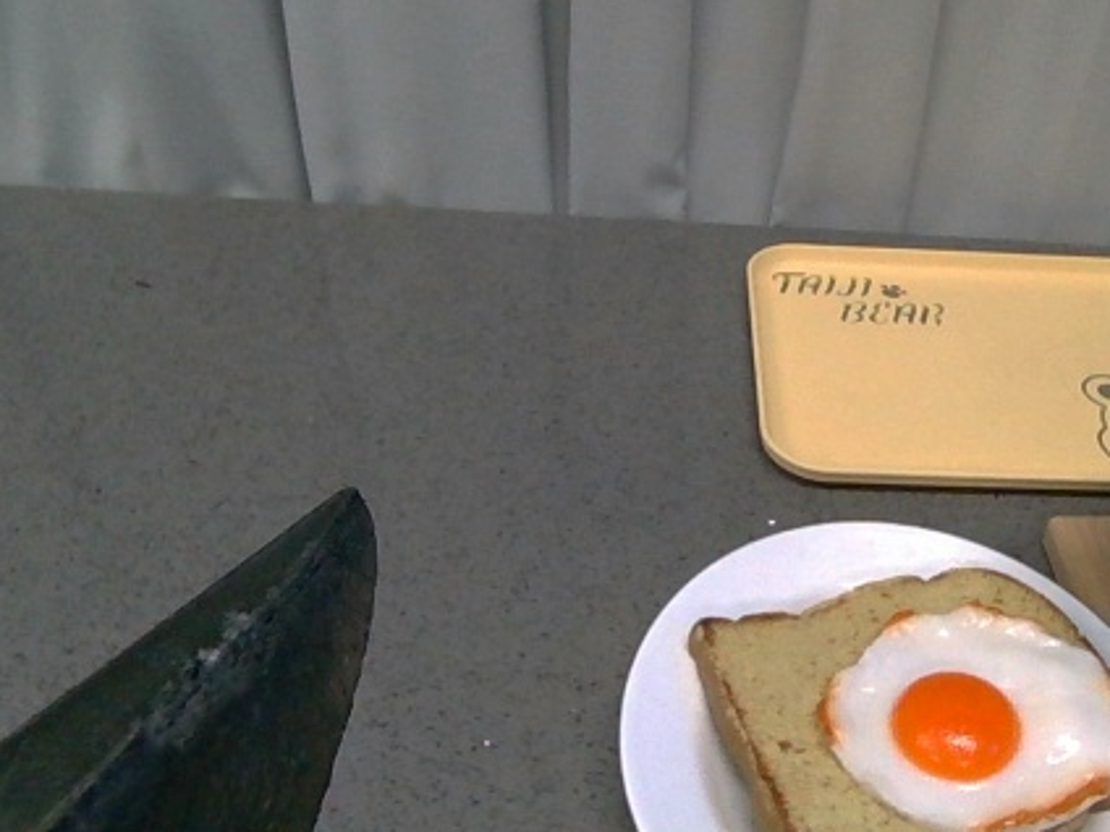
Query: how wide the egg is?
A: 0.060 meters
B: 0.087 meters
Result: B
